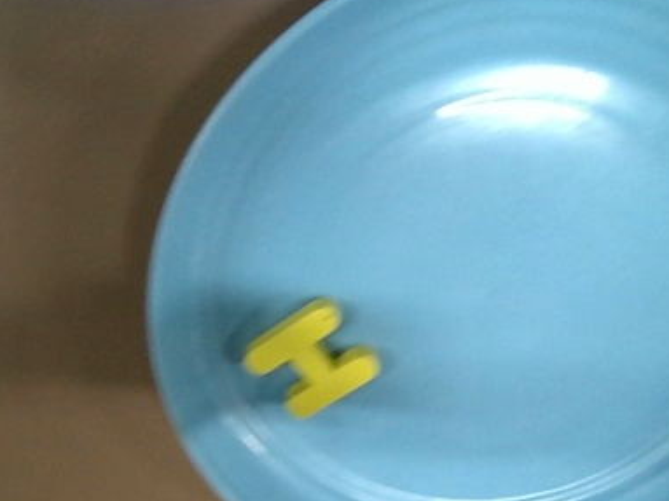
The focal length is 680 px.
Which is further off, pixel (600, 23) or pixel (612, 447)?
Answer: pixel (612, 447)
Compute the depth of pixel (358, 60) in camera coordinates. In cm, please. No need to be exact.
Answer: roughly 17 centimeters
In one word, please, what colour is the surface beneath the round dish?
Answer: Brown
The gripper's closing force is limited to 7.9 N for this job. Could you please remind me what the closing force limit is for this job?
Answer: The closing force limit is 7.9 N.
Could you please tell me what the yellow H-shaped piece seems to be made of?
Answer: It seems to be made of plastic or foam, though the blur makes it hard to be certain.
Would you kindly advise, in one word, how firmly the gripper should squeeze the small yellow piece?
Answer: Gently
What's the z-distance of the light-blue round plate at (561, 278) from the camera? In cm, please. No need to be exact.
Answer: roughly 20 centimeters
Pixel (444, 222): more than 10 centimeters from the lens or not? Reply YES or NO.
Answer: YES
